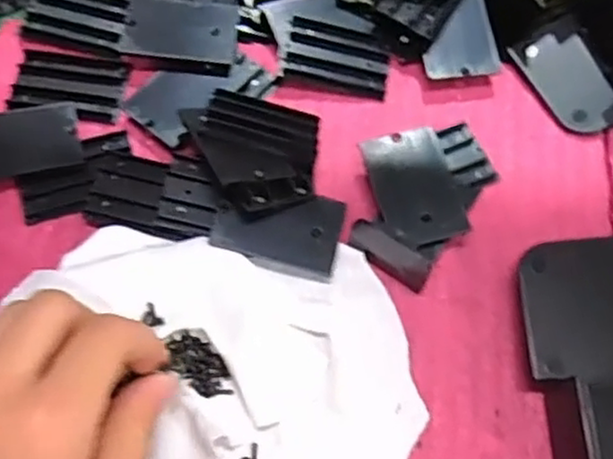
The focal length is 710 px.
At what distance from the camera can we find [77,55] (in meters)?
0.36

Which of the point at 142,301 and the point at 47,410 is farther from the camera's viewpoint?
the point at 142,301

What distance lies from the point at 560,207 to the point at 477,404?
0.10 m

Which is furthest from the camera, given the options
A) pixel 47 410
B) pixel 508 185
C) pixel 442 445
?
pixel 508 185

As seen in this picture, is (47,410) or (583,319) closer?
(47,410)

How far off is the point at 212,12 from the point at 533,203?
184 millimetres

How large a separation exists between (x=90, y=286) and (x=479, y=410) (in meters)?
0.17

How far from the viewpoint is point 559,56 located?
1.178 ft

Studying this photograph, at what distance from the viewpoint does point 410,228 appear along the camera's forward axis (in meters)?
0.31

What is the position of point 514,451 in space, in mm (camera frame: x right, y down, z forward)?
(86, 92, 294)

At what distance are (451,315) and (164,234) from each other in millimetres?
131

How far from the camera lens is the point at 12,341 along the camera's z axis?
23.7 centimetres

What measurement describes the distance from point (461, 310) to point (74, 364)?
16.8 cm

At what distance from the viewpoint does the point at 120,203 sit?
317 millimetres

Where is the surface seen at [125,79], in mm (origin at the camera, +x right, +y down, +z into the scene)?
(-89, -74, 353)

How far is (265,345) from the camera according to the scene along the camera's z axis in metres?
0.30

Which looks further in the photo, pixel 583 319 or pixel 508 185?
pixel 508 185

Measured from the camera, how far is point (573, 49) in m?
0.36

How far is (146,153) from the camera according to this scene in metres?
0.34

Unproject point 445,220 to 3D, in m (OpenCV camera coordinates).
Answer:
(0.061, -0.004, 0.313)

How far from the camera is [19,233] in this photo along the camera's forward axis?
324 millimetres

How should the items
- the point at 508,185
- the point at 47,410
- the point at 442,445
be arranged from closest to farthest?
1. the point at 47,410
2. the point at 442,445
3. the point at 508,185

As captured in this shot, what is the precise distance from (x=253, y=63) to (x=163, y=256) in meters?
0.11
